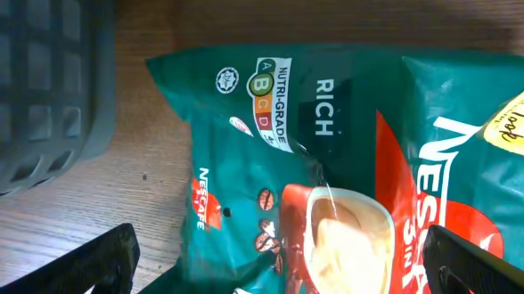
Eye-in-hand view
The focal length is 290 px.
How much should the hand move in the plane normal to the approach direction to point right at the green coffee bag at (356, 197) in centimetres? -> 2.9 to the right, 0.1 up
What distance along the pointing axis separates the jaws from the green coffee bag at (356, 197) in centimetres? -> 2.2
